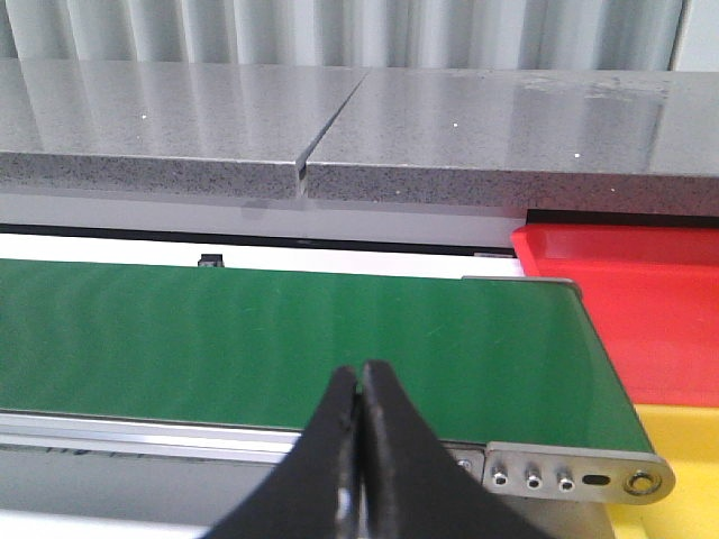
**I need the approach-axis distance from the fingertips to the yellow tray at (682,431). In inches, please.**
6.7 in

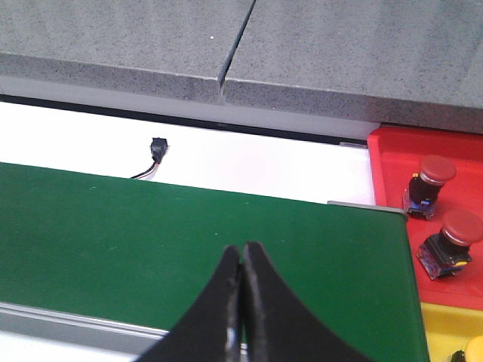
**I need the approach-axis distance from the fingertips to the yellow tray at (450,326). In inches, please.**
7.2 in

